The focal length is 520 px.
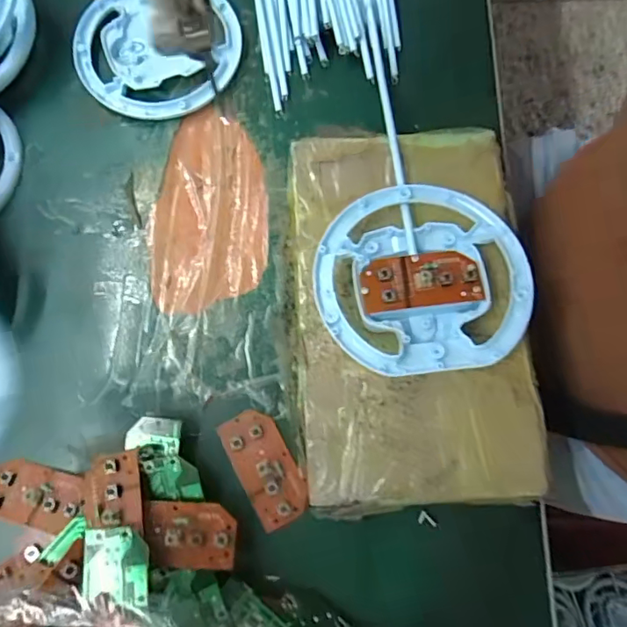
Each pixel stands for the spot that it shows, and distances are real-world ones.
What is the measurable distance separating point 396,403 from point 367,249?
0.081 metres

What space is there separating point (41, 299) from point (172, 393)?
0.330 ft

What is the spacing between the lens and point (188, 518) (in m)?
0.254

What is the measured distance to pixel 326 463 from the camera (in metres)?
0.257

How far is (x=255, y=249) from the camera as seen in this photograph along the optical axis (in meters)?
0.310

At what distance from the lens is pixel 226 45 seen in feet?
1.138

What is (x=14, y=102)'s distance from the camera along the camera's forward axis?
1.107 feet

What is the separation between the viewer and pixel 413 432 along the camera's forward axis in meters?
0.262

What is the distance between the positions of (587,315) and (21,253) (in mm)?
363

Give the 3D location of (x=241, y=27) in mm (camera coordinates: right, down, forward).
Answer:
(-49, -192, 349)

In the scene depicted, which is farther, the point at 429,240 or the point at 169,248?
the point at 169,248

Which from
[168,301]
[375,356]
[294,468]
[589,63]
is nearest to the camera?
[375,356]

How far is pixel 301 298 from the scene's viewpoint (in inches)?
11.03

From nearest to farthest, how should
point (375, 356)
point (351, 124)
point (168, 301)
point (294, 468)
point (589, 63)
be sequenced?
point (375, 356)
point (294, 468)
point (168, 301)
point (351, 124)
point (589, 63)

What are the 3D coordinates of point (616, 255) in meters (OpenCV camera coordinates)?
(0.199, -0.038, 0.342)

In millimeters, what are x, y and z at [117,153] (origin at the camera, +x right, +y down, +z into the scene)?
(-124, -101, 330)

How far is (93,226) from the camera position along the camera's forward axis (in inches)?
12.46

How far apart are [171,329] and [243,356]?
44 millimetres

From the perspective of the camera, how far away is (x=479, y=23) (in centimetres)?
46.2

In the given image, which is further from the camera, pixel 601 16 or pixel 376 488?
pixel 601 16

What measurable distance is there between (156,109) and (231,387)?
0.600ft

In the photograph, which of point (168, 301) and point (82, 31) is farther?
point (82, 31)

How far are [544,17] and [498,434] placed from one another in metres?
1.336
